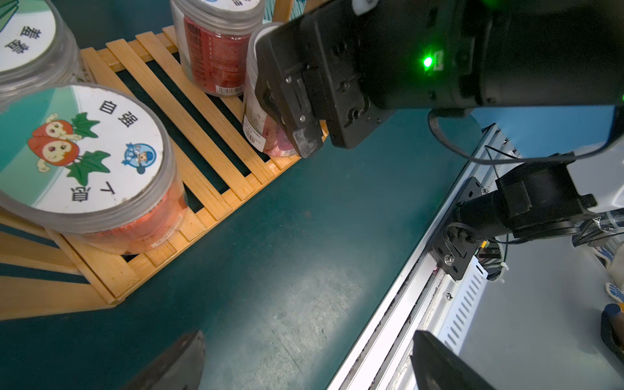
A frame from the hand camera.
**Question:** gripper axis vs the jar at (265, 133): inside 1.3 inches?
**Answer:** No.

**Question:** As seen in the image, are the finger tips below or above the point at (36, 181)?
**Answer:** Below.

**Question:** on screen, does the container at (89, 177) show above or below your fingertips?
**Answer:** Above.

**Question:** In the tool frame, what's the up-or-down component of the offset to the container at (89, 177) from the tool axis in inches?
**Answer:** Up 2.0 inches.

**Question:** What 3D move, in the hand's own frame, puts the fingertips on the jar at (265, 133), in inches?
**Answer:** Left 1.7 inches; up 2.1 inches; forward 6.9 inches.

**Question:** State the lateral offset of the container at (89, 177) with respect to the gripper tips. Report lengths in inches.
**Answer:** Left 4.5 inches.

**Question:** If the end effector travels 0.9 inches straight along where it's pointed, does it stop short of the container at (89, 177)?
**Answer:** Yes.

